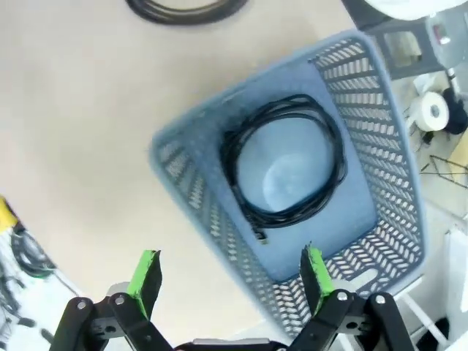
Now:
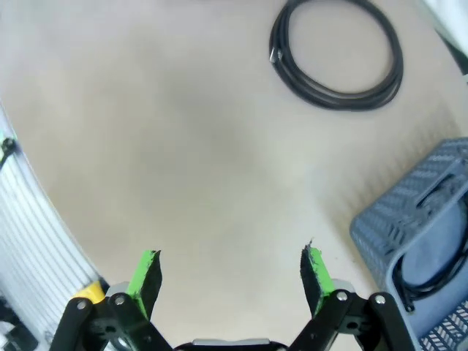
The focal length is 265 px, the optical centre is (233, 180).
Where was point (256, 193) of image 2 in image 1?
[97, 97]
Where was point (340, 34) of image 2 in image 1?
out of view
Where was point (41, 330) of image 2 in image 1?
out of view
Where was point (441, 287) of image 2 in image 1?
[302, 218]
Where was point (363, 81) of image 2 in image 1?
[208, 0]
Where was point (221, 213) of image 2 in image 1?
[70, 115]
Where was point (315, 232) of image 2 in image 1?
[147, 136]
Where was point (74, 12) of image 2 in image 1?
out of view
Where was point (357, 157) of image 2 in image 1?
[191, 67]
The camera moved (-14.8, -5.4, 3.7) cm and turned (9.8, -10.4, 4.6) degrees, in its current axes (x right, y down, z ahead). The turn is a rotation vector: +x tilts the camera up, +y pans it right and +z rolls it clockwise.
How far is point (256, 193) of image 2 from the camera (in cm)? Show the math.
Match in image 1: (97, 97)
Lens distortion: too large to triangulate
Depth by eye ≈ 30.0 cm
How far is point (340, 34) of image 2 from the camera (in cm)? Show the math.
Match in image 1: out of view, so can't triangulate
Depth by eye ≈ 26.8 cm
